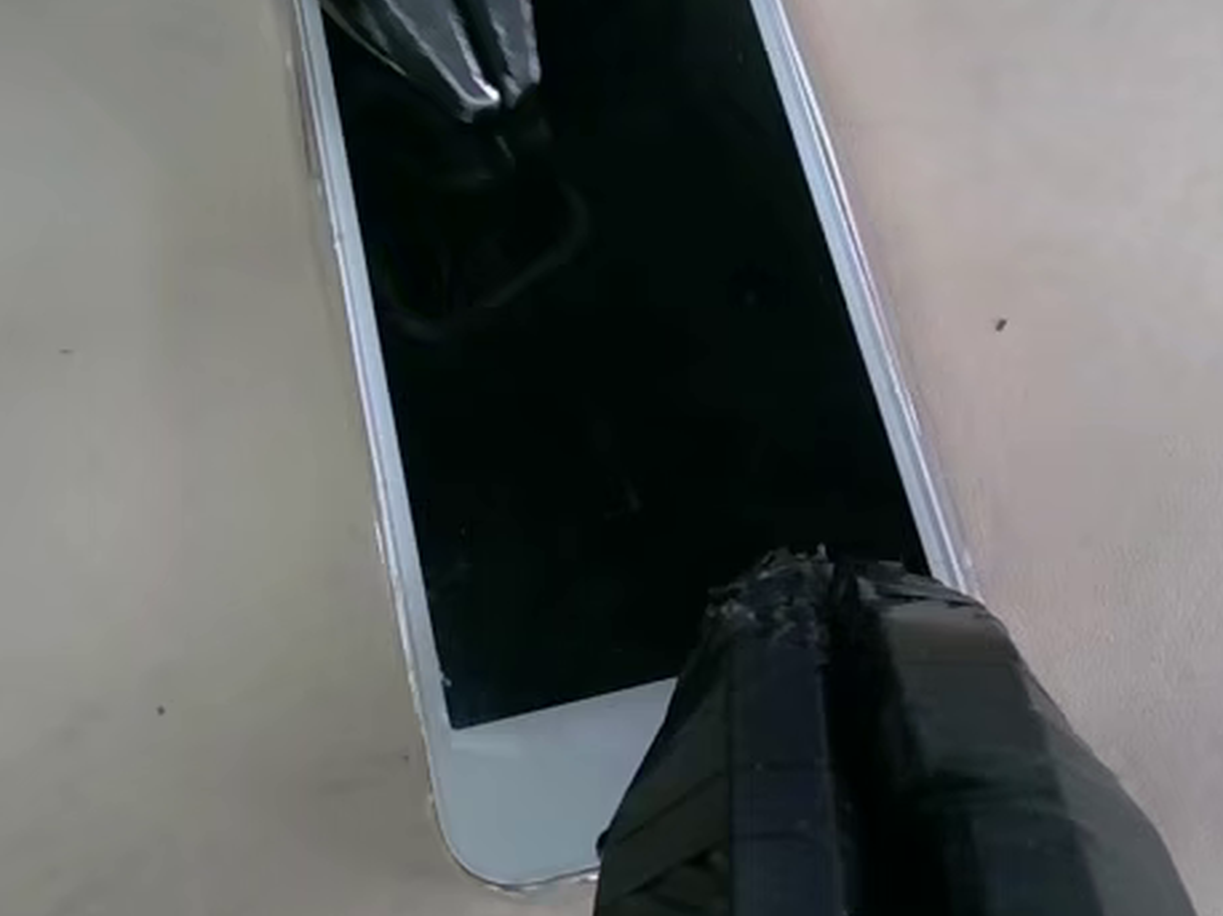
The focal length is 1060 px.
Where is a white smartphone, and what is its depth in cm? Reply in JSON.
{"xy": [602, 522], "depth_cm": 11.3}
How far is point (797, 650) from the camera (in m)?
0.074
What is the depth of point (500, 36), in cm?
11.0
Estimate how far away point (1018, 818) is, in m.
0.059
